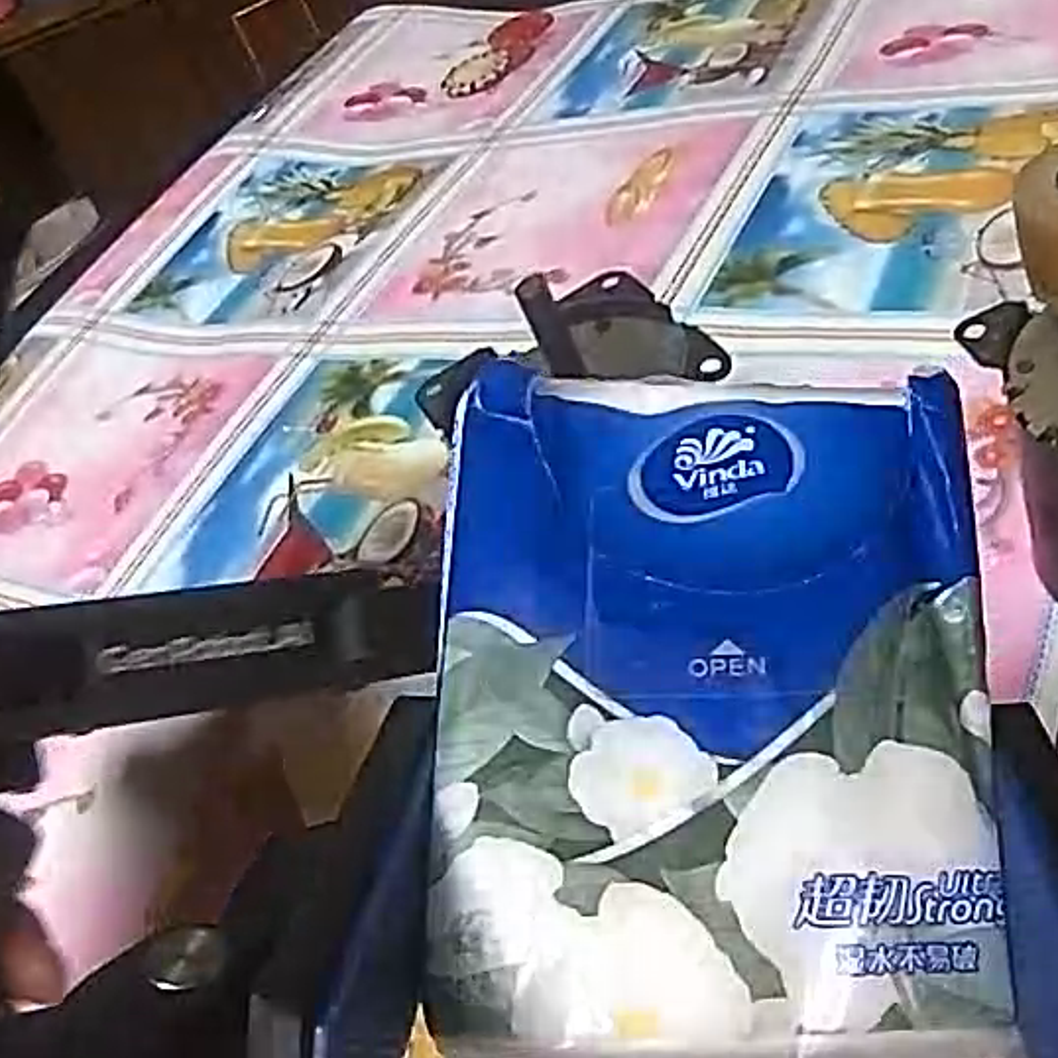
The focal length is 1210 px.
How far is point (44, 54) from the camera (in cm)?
160.4
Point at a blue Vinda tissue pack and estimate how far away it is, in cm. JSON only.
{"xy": [726, 687], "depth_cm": 11.1}
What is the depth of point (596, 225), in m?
0.453
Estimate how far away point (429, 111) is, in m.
0.608
